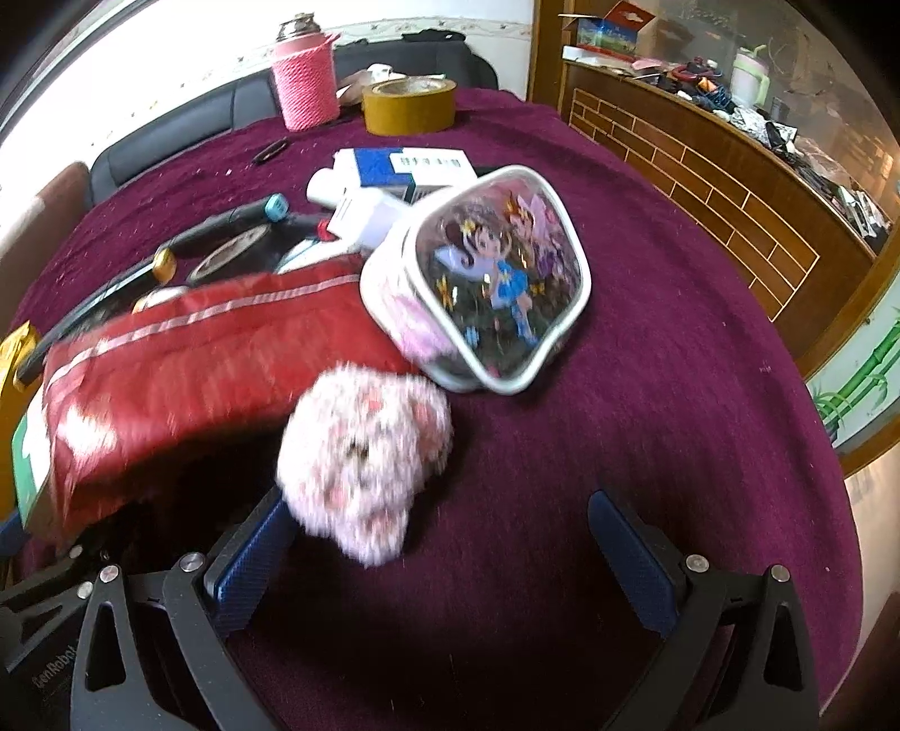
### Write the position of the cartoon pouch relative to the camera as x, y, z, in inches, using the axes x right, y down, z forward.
(0.7, -1.5, 4.6)

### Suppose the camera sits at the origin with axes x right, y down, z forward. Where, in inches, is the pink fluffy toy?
(-0.8, 0.8, 3.6)

